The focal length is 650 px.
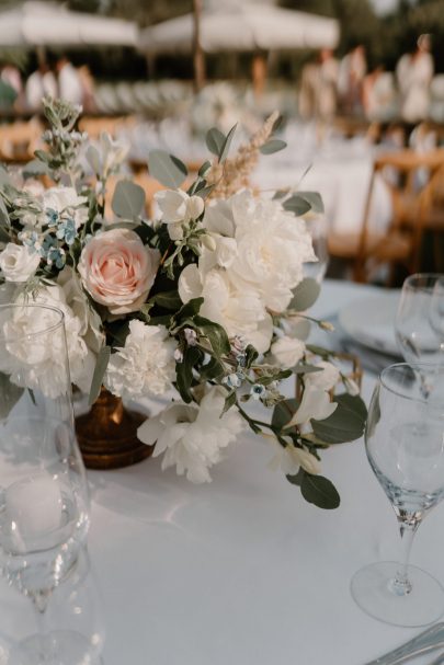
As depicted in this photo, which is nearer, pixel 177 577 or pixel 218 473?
pixel 177 577

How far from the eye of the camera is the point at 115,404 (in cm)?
91

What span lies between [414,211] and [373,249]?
70cm

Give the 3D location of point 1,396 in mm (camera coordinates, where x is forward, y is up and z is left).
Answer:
(575, -57, 196)

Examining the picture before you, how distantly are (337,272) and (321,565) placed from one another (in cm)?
350

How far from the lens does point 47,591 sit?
0.59 meters

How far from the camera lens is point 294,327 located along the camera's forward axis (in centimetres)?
89

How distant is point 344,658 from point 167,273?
450mm

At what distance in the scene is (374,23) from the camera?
13.7 meters

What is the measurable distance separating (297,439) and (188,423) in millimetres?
134

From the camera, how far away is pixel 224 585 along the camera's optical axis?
0.70 meters

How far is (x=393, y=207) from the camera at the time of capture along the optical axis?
151 inches

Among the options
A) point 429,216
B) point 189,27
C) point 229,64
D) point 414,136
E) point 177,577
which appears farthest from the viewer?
point 229,64

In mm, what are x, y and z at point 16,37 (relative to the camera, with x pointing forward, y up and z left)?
(6656, 3038, 2112)

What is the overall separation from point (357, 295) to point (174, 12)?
1339 centimetres

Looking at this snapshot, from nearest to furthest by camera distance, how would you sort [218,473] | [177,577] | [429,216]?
[177,577] < [218,473] < [429,216]

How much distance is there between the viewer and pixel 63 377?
587mm

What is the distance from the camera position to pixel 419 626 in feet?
2.17

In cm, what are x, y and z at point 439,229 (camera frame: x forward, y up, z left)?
(377, 60, -127)

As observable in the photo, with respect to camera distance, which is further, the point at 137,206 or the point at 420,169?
the point at 420,169

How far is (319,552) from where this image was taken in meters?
0.75

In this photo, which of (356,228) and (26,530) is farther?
(356,228)

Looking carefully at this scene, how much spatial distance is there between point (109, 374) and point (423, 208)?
2.87 m
